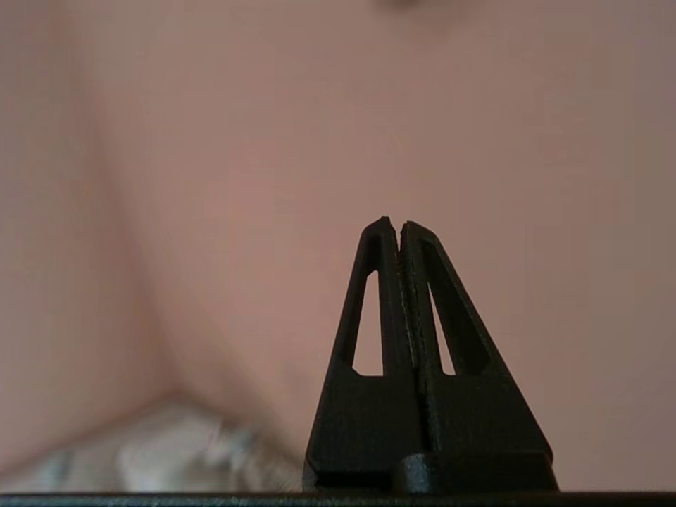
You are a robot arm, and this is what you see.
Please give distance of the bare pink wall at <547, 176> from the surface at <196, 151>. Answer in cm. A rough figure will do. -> approx 39 cm
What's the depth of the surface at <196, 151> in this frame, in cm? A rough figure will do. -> The camera is 51 cm from the surface at <196, 151>.
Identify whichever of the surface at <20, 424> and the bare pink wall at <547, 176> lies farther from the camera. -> Looks like the surface at <20, 424>.
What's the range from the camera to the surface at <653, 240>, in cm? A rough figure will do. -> Looks like 21 cm.
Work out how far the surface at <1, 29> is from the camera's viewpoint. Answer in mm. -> Close to 652 mm.
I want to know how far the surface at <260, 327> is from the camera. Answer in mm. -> Approximately 505 mm.
